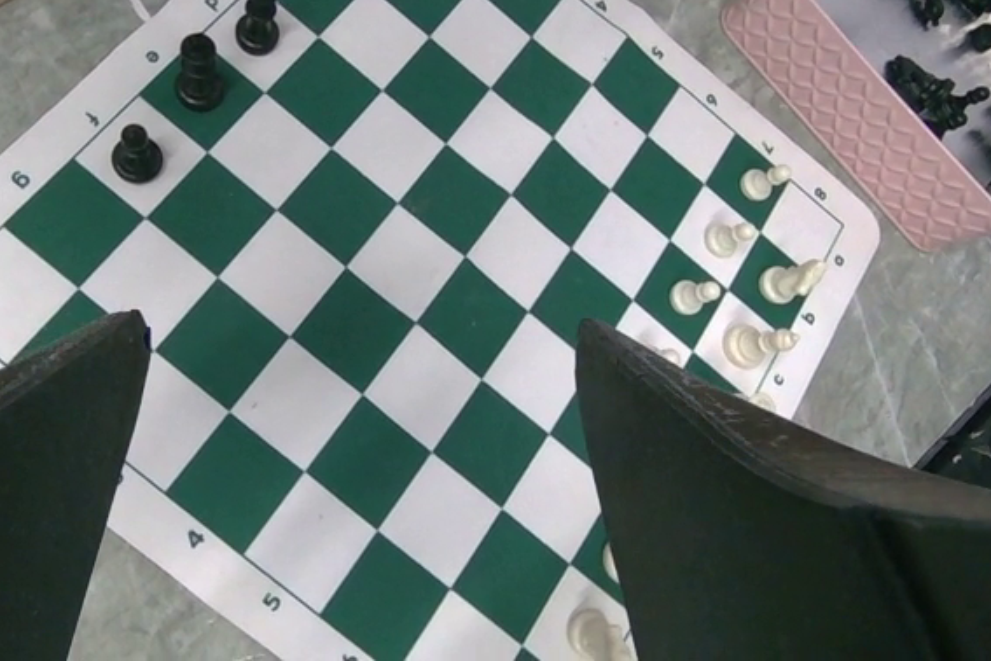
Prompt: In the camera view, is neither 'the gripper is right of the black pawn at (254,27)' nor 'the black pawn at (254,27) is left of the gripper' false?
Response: Yes.

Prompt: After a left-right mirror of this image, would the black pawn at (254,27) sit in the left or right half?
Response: Right.

